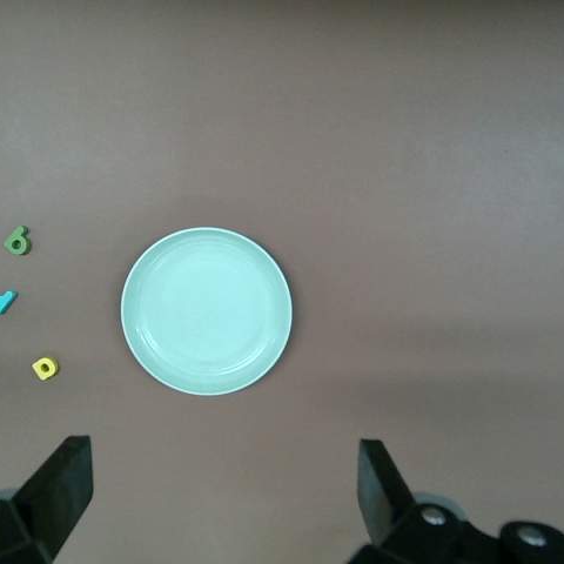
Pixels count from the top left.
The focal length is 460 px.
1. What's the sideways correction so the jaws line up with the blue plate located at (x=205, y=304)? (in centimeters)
left: 5.0 centimeters
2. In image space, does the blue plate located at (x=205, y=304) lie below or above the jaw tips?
above
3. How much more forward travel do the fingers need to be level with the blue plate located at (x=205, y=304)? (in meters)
0.385 meters
